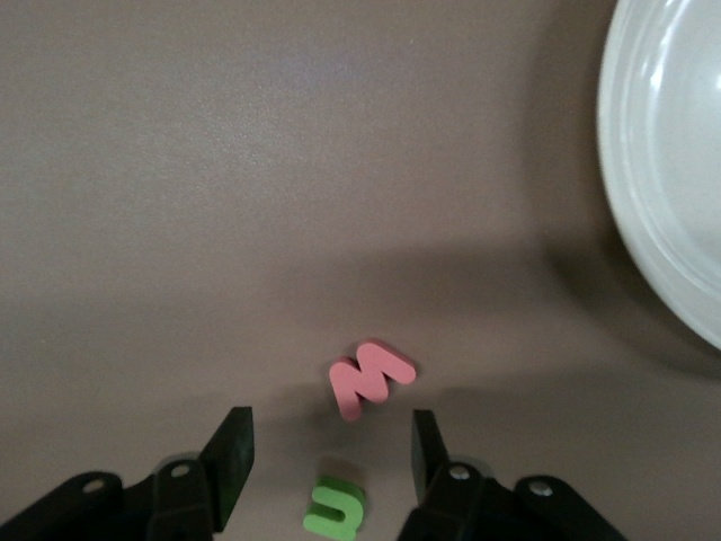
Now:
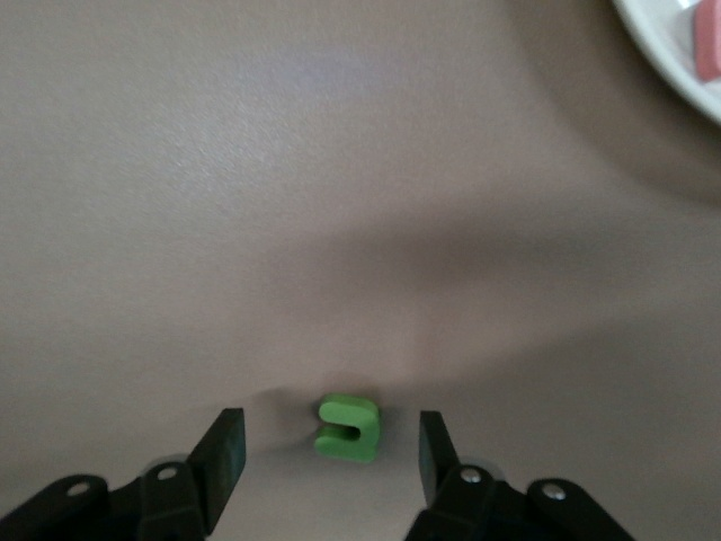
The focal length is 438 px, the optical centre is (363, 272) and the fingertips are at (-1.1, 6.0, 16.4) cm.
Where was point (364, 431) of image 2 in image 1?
[348, 513]
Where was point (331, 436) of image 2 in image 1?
[318, 515]
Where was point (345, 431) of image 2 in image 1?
[331, 512]
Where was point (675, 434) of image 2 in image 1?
out of view
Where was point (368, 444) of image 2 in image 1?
[353, 527]
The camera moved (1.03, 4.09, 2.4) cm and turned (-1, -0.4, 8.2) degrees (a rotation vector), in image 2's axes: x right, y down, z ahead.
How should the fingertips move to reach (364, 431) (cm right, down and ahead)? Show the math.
Match in image 1: (348, 513)
Lens distortion: small
Corrected for the turn = (348, 513) rotated by (1, 0.4, -8.2) degrees = (385, 503)
Shift in y = 503 − 431 = 72 px
Pixels from centre = 503 − 272 = 231 px
Depth = (focal length × move down − pixels from centre × move ahead) ÷ shift = (438 × 4.09 − 231 × 2.4) ÷ 72 = (1791.42 − 554.4) ÷ 72 = 1237.02 ÷ 72 = 17.2 cm
Right of the camera = (x − centre x) × depth ÷ focal length = (364 − 363) × 17.2 ÷ 438 = 0.0 cm
Down from the camera = (y − centre y) × depth ÷ focal length = (431 − 272) × 17.2 ÷ 438 = 6.2 cm
Offset = (right, down, depth) − fingertips = (0.0, 6.2, 17.2) − (-1.1, 6.0, 16.4) = (1.1, 0.2, 0.8) cm
Between the fingers? maybe
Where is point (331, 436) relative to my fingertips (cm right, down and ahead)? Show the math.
Match in image 1: (318, 515)
Lens distortion: small
Corrected for the turn = (318, 515) rotated by (1, 0.4, -8.2) degrees = (356, 509)
Shift in y = 509 − 436 = 73 px
Pixels from centre = 509 − 272 = 237 px
Depth = (focal length × move down − pixels from centre × move ahead) ÷ shift = (438 × 4.09 − 237 × 2.4) ÷ 73 = (1791.42 − 568.8) ÷ 73 = 1222.62 ÷ 73 = 16.7 cm
Right of the camera = (x − centre x) × depth ÷ focal length = (331 − 363) × 16.7 ÷ 438 = -1.2 cm
Down from the camera = (y − centre y) × depth ÷ focal length = (436 − 272) × 16.7 ÷ 438 = 6.3 cm
Offset = (right, down, depth) − fingertips = (-1.2, 6.3, 16.7) − (-1.1, 6.0, 16.4) = (-0.1, 0.3, 0.3) cm
Between the fingers? yes
